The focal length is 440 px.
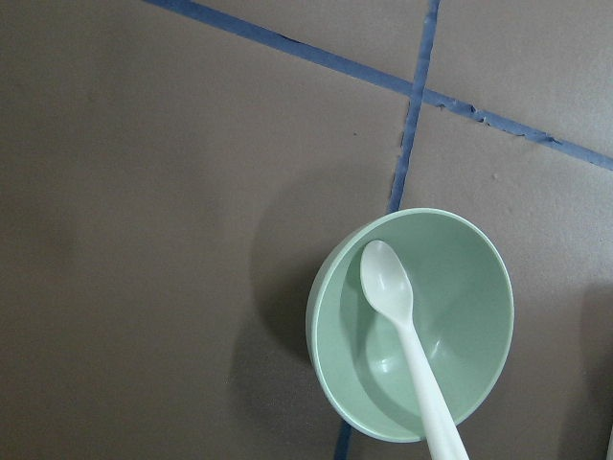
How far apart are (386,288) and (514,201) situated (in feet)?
0.445

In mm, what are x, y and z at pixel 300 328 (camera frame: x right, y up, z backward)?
(-4, -63, -290)

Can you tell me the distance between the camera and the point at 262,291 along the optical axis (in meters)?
0.281

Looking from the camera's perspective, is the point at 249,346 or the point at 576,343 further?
the point at 576,343

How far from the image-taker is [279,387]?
0.287 metres

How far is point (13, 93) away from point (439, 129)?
263 mm

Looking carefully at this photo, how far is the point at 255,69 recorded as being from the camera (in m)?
0.274

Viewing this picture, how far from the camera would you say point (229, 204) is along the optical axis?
272mm

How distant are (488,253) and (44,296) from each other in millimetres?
257

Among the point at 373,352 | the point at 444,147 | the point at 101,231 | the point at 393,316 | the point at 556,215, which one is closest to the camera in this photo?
the point at 101,231

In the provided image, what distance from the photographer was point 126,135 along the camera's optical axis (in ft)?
0.826

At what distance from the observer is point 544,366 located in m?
0.359

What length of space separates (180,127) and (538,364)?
1.064ft

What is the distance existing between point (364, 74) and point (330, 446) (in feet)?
0.824

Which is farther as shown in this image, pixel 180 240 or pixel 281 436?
pixel 281 436

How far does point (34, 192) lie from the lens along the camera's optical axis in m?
0.238

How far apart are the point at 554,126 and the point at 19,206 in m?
0.374

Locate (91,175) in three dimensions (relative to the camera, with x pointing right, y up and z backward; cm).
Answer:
(-11.9, 3.1, -24.7)

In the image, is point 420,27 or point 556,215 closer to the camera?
point 420,27

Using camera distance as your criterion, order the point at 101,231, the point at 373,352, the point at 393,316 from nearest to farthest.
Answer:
the point at 101,231
the point at 393,316
the point at 373,352

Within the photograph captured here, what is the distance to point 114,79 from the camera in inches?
9.78

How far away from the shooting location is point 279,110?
0.918ft

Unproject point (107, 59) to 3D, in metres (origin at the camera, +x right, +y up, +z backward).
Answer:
(-0.111, 0.096, -0.247)
